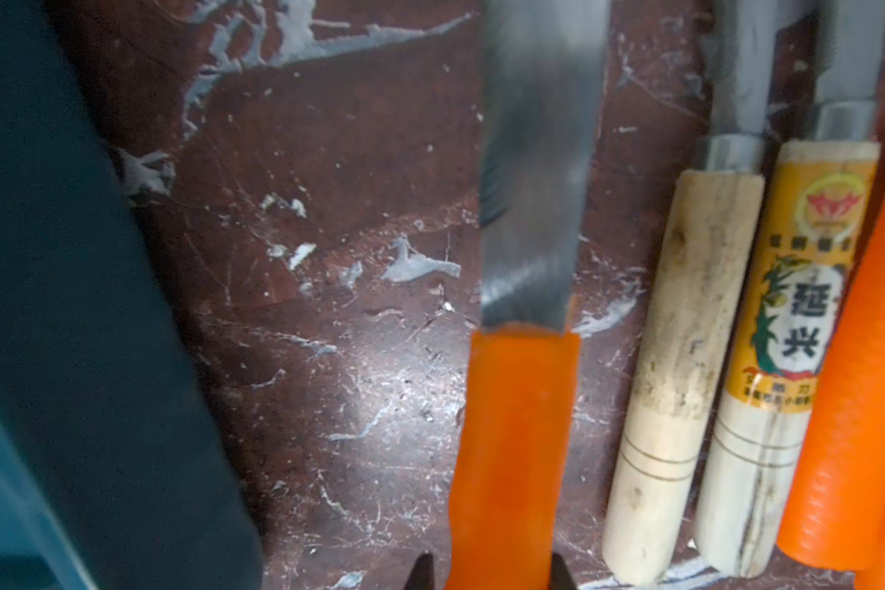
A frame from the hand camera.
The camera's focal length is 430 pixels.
Imagine arms parked at each side of the frame. Which arm, right or left, would need to stretch more to reach the orange-handled sickle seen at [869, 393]? Answer in JSON.
Answer:
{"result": "left"}
Suppose the orange-handled sickle stays put and the labelled wooden handle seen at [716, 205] is blown toward it. Would the labelled wooden handle drift to the right in the photo? Answer in JSON.
Answer:
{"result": "yes"}
Suppose the photo fades out column by column, beginning on the right. Is the labelled wooden handle gone before the middle of the picture? Answer in JSON.
Answer:
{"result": "yes"}
After mirroring the image top-to-bottom, which would appear higher, the labelled wooden handle or the orange-handled sickle? Answer in JSON.
Answer:
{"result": "the orange-handled sickle"}
